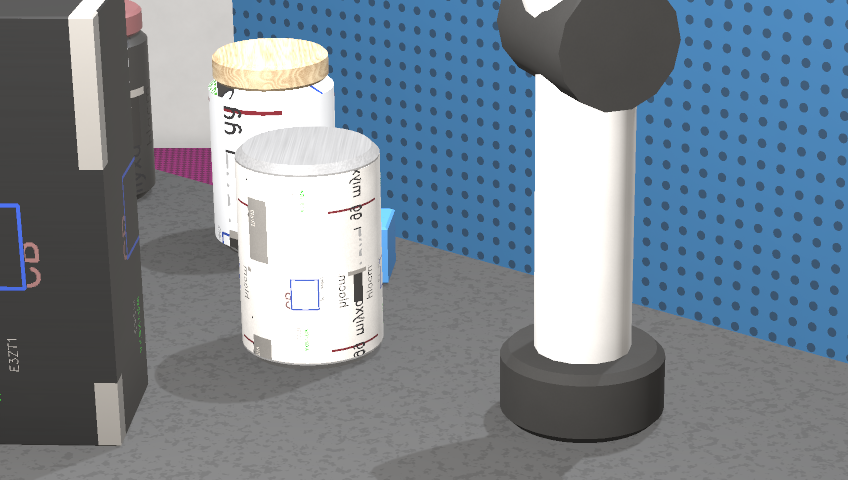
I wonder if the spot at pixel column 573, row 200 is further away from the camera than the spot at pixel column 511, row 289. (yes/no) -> No
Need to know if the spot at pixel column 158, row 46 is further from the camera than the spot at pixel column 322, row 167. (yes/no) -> Yes
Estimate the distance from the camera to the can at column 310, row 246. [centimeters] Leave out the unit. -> 105.8
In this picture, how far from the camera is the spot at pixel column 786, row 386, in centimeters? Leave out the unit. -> 105.8
